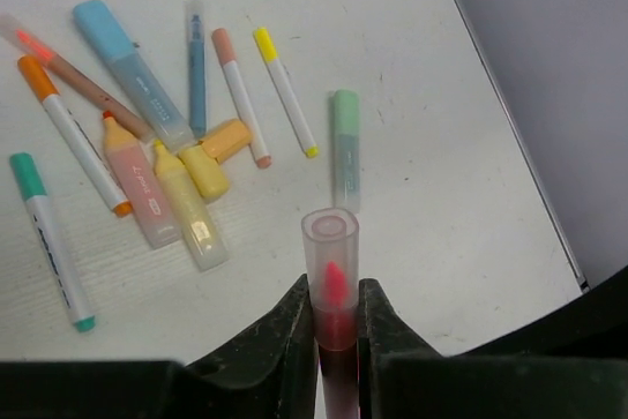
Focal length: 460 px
Query: The pink marker at (131, 167) — how wide is it in reality?
Result: 23 millimetres
Query: Where along the depth axis is the pink marker at (131, 167), counting from the camera?
Result: 320 millimetres
Query: Between the teal-capped white pen at (36, 200) and the orange-and-white pen at (31, 69), how far is it?
Result: 91 millimetres
Query: how long is the thing, the pink marker at (131, 167)
Result: 102 millimetres
